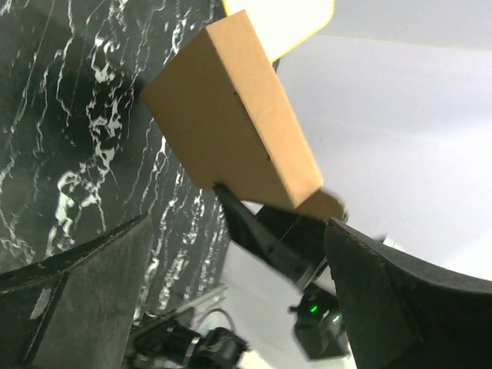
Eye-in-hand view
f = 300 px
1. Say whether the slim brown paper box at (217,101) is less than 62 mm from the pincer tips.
No
